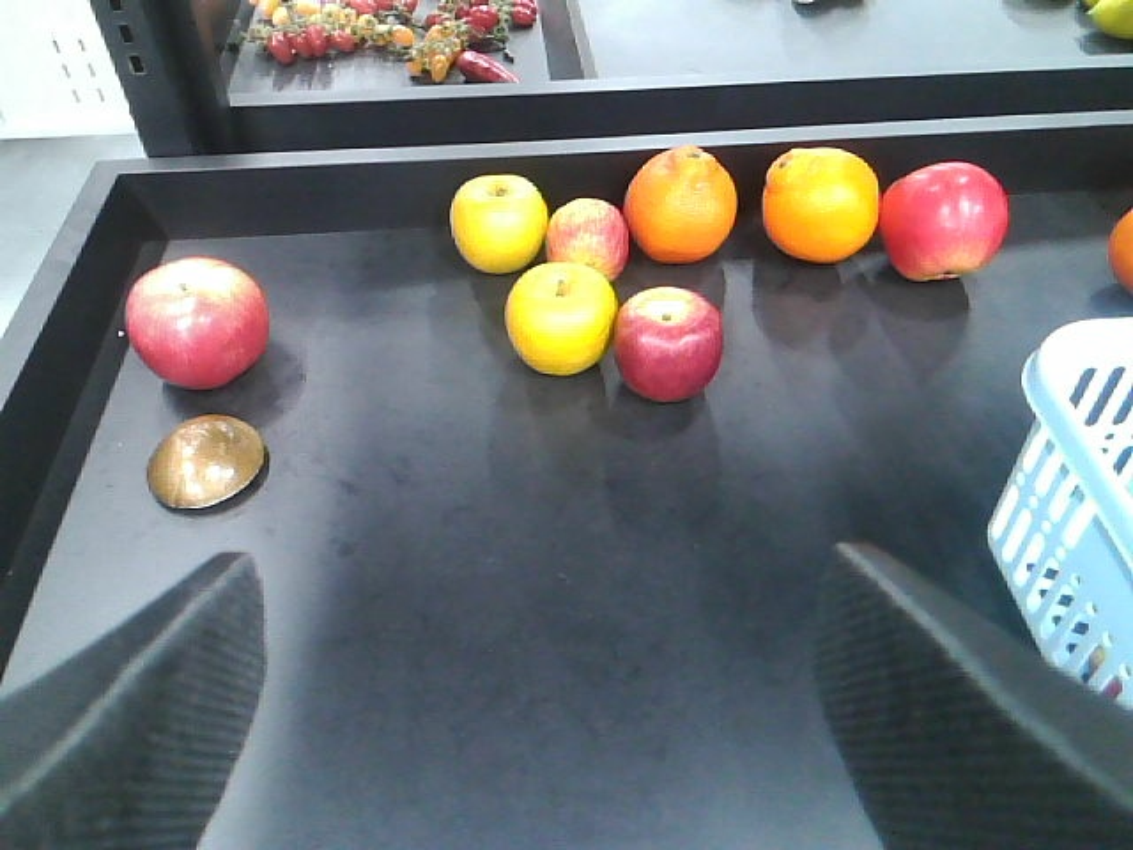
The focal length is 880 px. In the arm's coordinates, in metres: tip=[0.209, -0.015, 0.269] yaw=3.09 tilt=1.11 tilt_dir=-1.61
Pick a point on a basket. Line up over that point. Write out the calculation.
Basket: pixel (1059, 530)
Spot straight below the gripper: below the image
Offset right in the image: about 0.258 m
Offset up in the image: about 0.181 m
Image right, in the arm's axes = (cos(yaw), sin(yaw)) = (cos(3.09), sin(3.09)) = (-0.999, 0.052)
Image up, in the arm's axes = (-sin(yaw), cos(yaw)) = (-0.052, -0.999)
Move = offset right * image right + offset up * image up = 0.258 * (-0.999, 0.052) + 0.181 * (-0.052, -0.999) = (-0.267, -0.167) m
New position = tip + move = (0.209, -0.015) + (-0.267, -0.167) = (-0.058, -0.182) m
Distance to move = sqrt((-0.267)^2 + (-0.167)^2) = 0.315 m
Lined up already (within 0.02 m)? 0.315 >= 0.02, so no
